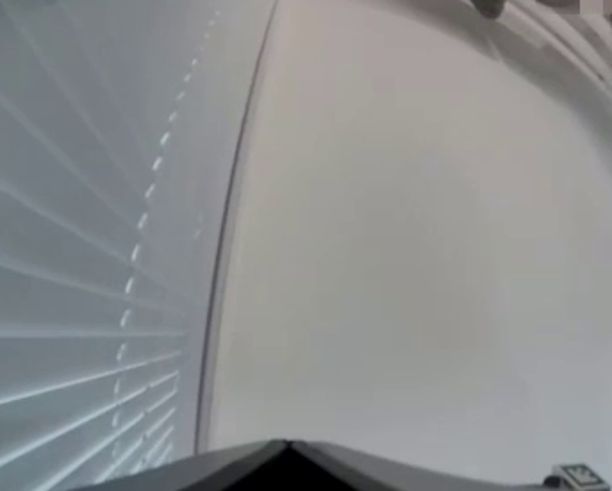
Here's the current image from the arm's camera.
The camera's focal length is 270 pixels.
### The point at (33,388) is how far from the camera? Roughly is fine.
About 7 cm.

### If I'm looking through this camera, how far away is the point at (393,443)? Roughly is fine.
Its depth is about 54 cm.

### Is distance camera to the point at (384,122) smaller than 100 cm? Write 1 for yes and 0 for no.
1

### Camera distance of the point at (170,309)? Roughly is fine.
About 22 cm from the camera.

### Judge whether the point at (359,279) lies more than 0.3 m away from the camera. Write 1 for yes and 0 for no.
1

